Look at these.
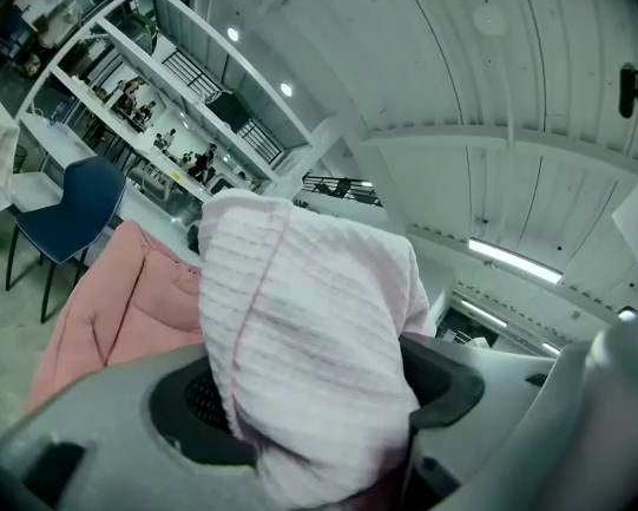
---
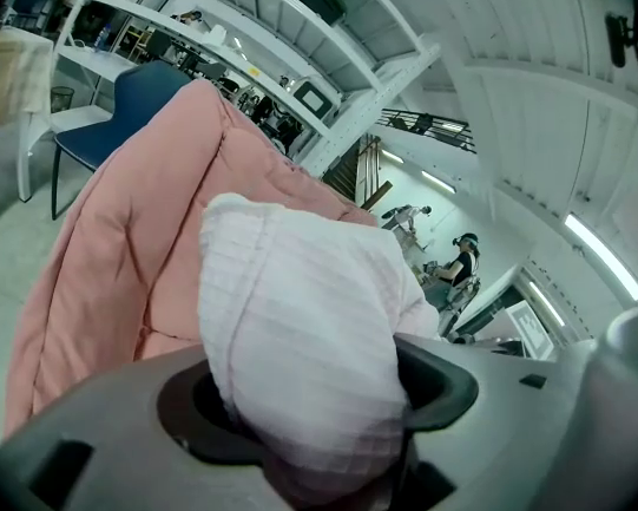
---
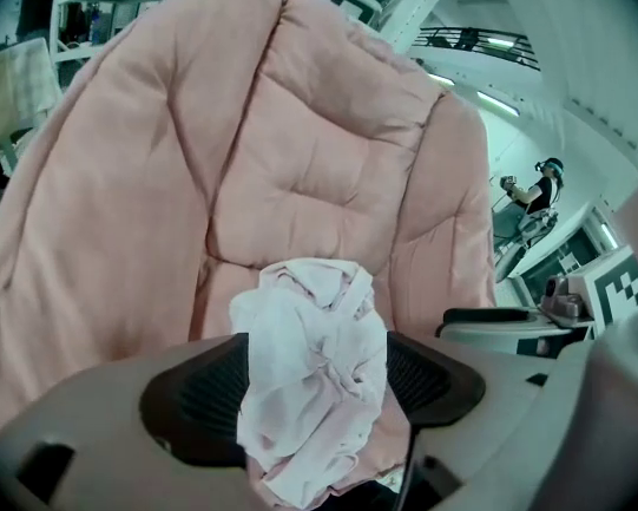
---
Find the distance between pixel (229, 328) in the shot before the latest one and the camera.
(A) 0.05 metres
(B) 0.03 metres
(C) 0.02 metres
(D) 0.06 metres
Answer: (D) 0.06 metres
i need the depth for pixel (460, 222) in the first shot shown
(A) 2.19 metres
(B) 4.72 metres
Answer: (A) 2.19 metres
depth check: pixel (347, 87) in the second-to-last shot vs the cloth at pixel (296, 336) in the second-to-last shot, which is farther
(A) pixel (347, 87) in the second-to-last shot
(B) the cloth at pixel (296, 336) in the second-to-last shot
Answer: (A) pixel (347, 87) in the second-to-last shot
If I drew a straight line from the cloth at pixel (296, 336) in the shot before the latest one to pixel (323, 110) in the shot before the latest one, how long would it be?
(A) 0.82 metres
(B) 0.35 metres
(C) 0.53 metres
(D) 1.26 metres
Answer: (D) 1.26 metres
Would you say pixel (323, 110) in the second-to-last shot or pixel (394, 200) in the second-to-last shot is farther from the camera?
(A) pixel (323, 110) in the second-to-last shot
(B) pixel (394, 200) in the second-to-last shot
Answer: (B) pixel (394, 200) in the second-to-last shot
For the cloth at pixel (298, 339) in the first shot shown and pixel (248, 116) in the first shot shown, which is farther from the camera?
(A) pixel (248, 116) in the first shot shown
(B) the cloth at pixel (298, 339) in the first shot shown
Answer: (A) pixel (248, 116) in the first shot shown
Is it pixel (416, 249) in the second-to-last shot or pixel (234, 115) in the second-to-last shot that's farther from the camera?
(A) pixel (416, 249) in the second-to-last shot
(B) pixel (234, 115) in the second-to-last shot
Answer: (A) pixel (416, 249) in the second-to-last shot
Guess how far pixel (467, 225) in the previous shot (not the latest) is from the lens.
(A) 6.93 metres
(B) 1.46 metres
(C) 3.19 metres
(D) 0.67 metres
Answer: (C) 3.19 metres
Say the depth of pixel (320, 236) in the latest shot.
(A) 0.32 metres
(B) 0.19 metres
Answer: (A) 0.32 metres
